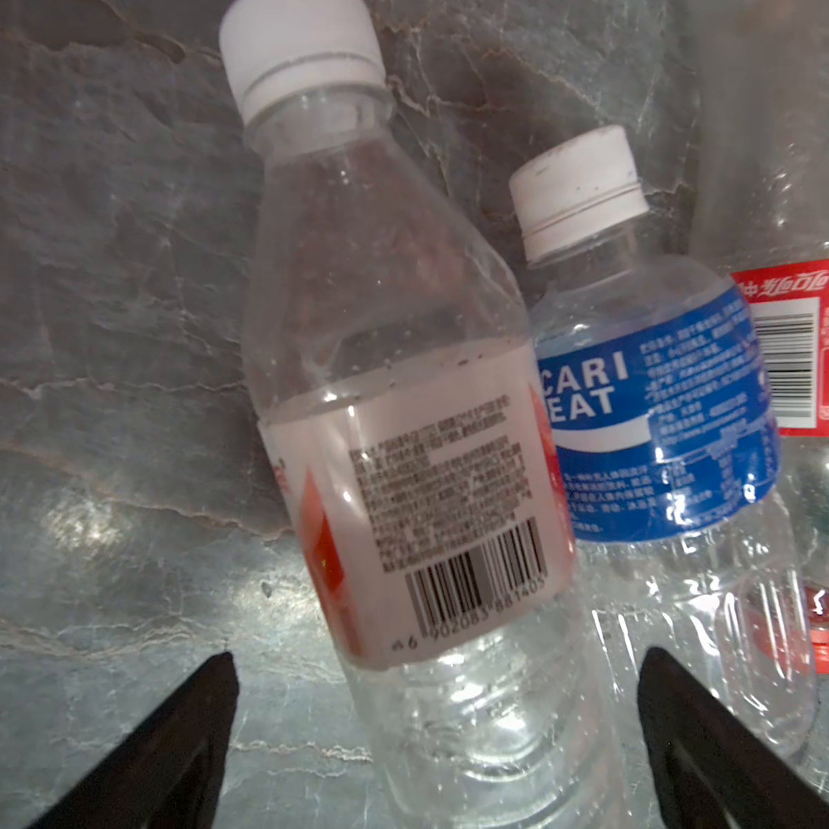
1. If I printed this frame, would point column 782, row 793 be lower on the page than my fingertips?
Yes.
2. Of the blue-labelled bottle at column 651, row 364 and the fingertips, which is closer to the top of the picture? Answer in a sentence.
The blue-labelled bottle at column 651, row 364 is closer to the top edge than the fingertips.
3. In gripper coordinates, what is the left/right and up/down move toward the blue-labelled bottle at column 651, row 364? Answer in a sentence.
It's 1.9 inches to the right and 2.0 inches up in the gripper's frame.
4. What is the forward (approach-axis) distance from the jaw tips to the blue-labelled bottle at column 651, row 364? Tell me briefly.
The blue-labelled bottle at column 651, row 364: 1.3 inches.
